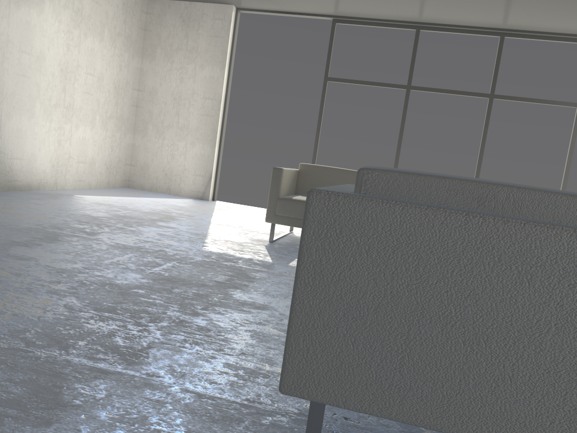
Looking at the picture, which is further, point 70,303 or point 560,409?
point 70,303

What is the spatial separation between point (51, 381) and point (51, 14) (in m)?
4.70

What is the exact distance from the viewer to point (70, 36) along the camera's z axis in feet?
17.2

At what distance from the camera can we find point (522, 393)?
0.94 m

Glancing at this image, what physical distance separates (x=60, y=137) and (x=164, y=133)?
1534 mm

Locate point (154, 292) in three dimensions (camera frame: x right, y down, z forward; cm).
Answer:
(-58, 33, 217)

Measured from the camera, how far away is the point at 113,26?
5936mm

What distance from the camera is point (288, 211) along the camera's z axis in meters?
3.88

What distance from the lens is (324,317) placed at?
1.01m

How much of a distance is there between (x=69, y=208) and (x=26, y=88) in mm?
1437

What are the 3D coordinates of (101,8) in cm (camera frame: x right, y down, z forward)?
(-212, -236, 565)

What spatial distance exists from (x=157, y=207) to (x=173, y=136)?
1747 mm

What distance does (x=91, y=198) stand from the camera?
512 centimetres

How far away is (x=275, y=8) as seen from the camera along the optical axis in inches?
243

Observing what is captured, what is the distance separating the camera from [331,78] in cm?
626

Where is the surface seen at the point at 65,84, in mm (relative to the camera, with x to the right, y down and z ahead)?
(-2355, -1397, 5281)

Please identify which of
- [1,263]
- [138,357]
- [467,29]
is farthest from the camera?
[467,29]

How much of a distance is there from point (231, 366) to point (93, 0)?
207 inches

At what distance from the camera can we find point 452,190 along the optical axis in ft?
3.30

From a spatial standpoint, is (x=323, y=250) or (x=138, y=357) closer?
(x=323, y=250)

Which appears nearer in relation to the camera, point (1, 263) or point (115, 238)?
point (1, 263)

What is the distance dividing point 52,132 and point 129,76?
5.22 ft

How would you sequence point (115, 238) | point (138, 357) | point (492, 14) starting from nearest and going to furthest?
point (138, 357) < point (115, 238) < point (492, 14)
